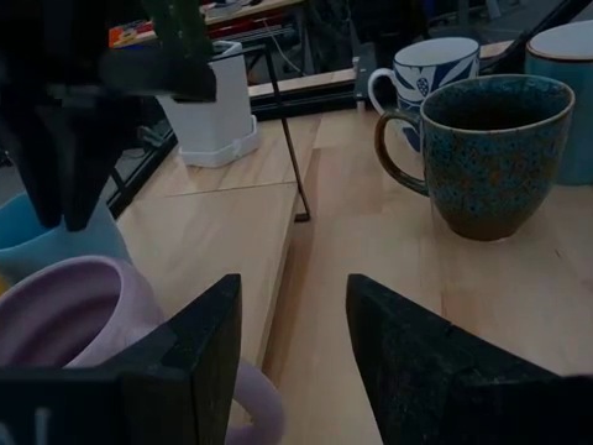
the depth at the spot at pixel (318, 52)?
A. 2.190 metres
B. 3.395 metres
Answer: B
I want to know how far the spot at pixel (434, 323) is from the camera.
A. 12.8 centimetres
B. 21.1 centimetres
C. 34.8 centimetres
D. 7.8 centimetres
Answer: D
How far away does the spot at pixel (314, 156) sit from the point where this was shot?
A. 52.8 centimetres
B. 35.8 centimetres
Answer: A
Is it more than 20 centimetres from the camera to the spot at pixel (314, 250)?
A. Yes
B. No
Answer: A
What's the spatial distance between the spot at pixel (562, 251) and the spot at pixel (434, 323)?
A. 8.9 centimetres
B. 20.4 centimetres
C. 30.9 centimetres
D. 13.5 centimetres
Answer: C
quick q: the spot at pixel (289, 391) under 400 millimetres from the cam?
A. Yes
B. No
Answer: A
